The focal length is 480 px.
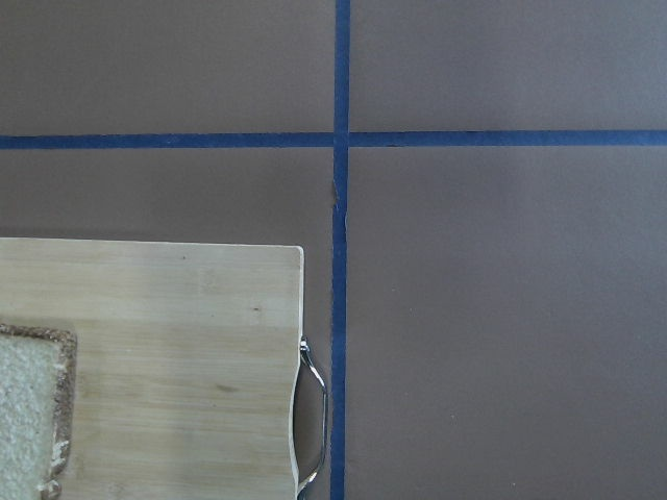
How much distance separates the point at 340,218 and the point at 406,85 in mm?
104

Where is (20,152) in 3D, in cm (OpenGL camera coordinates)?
(-23.4, 7.1, -35.7)

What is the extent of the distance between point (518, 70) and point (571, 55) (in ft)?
0.122

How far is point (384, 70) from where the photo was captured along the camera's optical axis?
339 millimetres

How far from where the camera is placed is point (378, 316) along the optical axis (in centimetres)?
34.1

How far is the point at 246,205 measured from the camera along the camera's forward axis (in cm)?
34.6

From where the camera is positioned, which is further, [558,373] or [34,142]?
[34,142]

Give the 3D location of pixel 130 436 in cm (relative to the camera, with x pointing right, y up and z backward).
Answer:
(-14.4, -13.3, -33.9)

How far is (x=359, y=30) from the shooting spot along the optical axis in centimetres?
34.0

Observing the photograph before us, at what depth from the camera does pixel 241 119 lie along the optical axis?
1.135 ft

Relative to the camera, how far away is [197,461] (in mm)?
337

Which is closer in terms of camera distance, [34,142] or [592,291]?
[592,291]

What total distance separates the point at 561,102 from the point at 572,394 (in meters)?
0.202

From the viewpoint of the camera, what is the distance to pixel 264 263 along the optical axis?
1.094 feet

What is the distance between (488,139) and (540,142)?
1.40 inches

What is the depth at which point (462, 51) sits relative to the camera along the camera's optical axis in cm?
33.6

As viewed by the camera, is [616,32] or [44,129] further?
[44,129]

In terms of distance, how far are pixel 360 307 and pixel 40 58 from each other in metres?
0.299

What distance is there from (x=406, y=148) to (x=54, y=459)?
335 millimetres

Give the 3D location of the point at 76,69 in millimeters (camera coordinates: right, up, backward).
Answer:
(-190, 132, -354)

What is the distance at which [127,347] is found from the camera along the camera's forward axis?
33.9 centimetres
